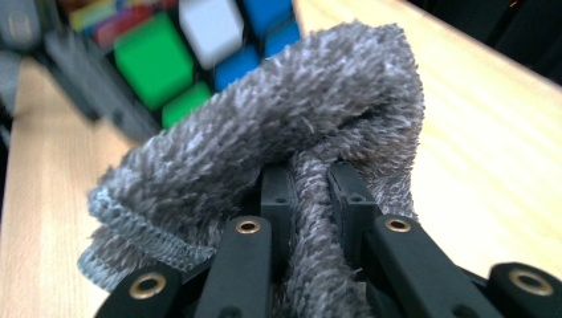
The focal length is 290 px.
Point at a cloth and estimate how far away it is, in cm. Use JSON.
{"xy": [279, 153], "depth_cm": 9.2}
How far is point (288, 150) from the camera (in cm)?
9.3
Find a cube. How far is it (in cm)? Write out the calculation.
Position in the image: (179, 45)
Opposite edges: (127, 80), (183, 44)
Size in pixels = √((183 − 127)² + (80 − 44)²) = 67 px
Real size ≈ 2.5 cm
Depth = focal length × real size ÷ size in pixels = 290 × 2.5 ÷ 67 = 10.8 cm
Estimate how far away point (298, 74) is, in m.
0.083
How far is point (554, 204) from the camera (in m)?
0.246
